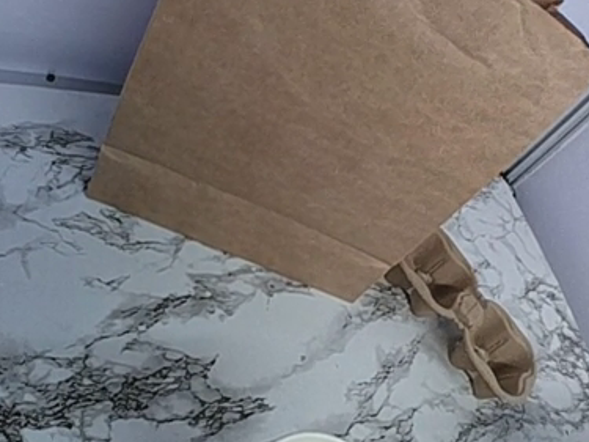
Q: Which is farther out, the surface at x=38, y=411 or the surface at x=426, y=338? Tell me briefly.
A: The surface at x=426, y=338.
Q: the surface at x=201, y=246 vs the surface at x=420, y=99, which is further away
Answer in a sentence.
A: The surface at x=201, y=246 is further.
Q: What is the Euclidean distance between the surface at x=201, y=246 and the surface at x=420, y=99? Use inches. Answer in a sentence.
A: It's about 8.8 inches.
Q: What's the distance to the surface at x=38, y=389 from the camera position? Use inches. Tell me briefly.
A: Depth: 11.8 inches.
